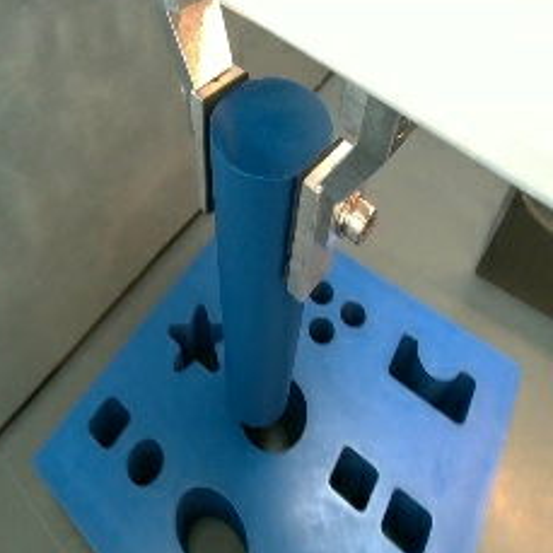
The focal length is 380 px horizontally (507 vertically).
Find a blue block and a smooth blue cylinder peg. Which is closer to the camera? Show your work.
Blue block: pixel (382, 496), depth ≈ 21.5 cm
Smooth blue cylinder peg: pixel (264, 134), depth ≈ 12.1 cm
Depths: 12.1 < 21.5
Closer to the camera: smooth blue cylinder peg
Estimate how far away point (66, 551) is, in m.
0.253
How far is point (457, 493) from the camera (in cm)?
21.3
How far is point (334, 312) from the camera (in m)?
0.276
